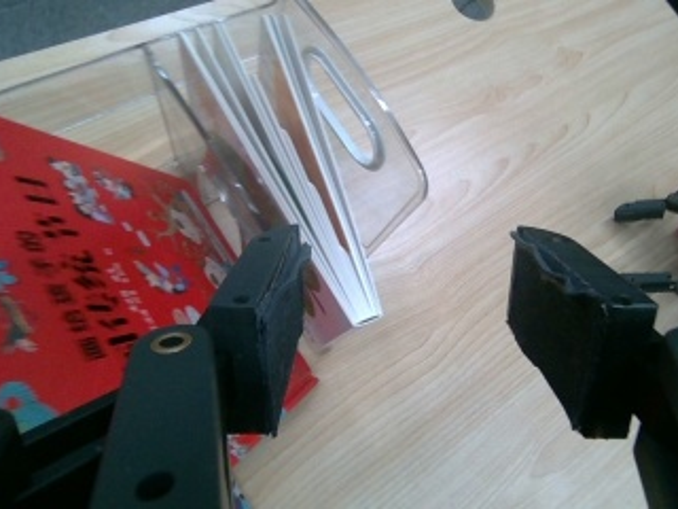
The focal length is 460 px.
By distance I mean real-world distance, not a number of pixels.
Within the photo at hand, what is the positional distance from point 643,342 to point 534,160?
396 millimetres

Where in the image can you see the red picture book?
(30, 255)

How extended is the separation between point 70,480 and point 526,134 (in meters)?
0.452

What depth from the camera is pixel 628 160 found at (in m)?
0.448

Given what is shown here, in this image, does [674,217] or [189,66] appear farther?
[674,217]

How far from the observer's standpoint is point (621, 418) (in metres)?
0.075

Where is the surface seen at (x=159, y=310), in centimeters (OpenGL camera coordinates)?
(-8.2, -2.6, -21.5)

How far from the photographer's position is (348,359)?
341 millimetres

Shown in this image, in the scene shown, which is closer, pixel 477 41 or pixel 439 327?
pixel 439 327

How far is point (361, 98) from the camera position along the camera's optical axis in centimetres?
24.2

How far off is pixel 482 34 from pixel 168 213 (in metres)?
0.362

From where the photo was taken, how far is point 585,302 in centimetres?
7.4

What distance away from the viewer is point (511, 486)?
336 mm

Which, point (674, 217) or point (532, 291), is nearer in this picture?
point (532, 291)

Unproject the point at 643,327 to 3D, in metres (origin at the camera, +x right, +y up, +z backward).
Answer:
(0.047, -0.011, -0.069)

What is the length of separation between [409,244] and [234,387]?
30.8 cm

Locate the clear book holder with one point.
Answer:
(380, 149)

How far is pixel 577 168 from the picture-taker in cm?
43.3

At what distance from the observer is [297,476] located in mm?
312
